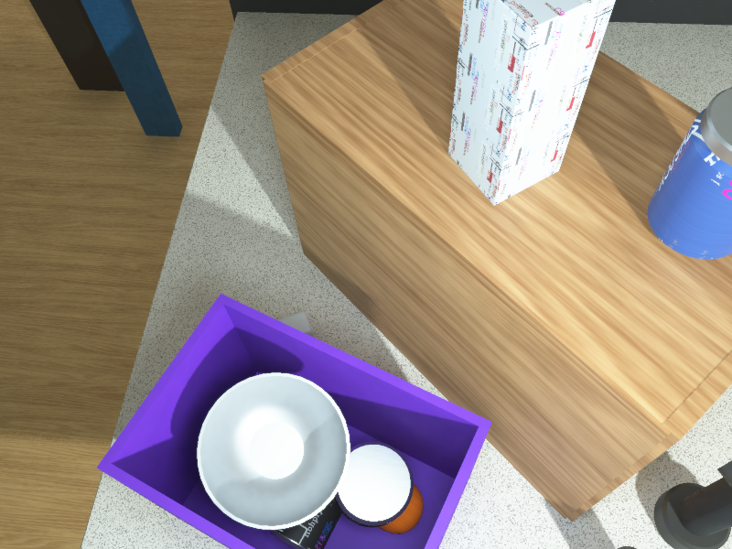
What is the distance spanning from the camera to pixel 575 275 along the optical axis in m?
0.535

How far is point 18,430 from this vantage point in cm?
167.4

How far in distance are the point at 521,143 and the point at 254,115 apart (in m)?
0.680

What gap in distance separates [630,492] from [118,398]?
1348 millimetres

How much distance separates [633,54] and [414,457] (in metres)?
0.806

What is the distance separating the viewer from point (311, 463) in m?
0.664

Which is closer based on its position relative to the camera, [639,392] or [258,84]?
[639,392]

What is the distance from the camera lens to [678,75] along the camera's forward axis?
110.3cm

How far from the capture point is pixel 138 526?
77.0cm

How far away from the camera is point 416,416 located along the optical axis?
657 millimetres

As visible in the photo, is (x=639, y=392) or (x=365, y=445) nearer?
(x=639, y=392)

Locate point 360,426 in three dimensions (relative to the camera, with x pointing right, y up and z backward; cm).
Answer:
(-0.7, -18.7, -79.8)

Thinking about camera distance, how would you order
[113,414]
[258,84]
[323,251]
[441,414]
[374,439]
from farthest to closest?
[113,414] → [258,84] → [323,251] → [374,439] → [441,414]

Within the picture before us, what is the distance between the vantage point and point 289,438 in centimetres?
67.1

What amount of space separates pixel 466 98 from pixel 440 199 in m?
0.094

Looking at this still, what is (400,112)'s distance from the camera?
25.02 inches

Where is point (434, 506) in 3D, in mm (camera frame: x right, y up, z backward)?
(80, -273, -765)

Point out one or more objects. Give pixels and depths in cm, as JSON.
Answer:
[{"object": "bowl", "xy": [274, 451], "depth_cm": 66.6}, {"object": "can", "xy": [375, 485], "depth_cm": 67.8}]
